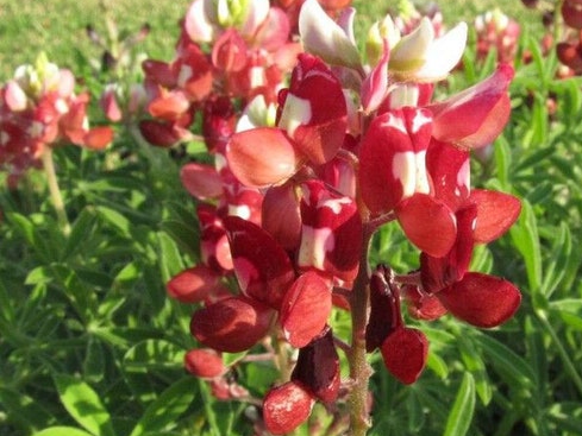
<question>How broad is the red flower petal at (x=314, y=111)?</question>
<answer>1.1 cm</answer>
<question>If you measured the red flower petal at (x=314, y=111) with a tape, what would you get along its longest side?</question>
<answer>1.9 cm</answer>
<question>Before the grasp: does the crimson flower at (x=337, y=213) fit within a 3.4 cm grip aperture? Reply YES or NO.</question>
<answer>NO</answer>
<question>How far does the hairy green stem at (x=358, y=415) lie from the point of view of this shot?</question>
<answer>26.3 cm</answer>
<question>depth check: the narrow green leaflet at (x=457, y=422) vs the crimson flower at (x=337, y=213), which is farther</question>
<answer>the narrow green leaflet</answer>
